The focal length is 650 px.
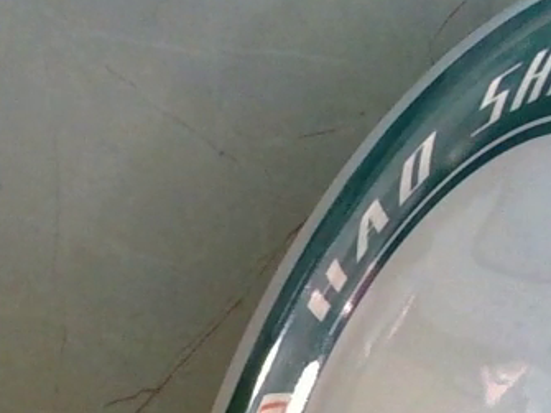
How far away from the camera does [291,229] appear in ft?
0.318

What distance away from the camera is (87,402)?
81 mm

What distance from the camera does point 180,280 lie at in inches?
3.39

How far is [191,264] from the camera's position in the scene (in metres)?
0.087

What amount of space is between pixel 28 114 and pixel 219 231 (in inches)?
1.19

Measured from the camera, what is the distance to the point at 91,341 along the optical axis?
0.260 ft

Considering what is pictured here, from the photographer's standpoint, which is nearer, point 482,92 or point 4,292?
point 4,292

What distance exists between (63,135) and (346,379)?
0.201ft

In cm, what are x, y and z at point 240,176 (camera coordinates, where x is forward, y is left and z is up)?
(8.9, 0.5, 0.4)

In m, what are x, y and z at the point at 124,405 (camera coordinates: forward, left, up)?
(0.084, 0.020, -0.027)

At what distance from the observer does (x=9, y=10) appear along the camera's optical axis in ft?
0.218

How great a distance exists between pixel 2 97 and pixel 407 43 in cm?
6.3

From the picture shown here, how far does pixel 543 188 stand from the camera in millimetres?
129

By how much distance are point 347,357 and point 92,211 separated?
50 millimetres

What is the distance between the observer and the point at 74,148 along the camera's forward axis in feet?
0.241

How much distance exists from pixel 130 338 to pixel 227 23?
42mm

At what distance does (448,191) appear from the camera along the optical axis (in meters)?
0.109

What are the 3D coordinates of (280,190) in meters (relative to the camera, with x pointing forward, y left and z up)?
(0.094, -0.001, 0.002)

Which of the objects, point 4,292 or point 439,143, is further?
point 439,143

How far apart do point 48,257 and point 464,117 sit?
6.2cm

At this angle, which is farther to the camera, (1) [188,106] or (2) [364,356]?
(2) [364,356]
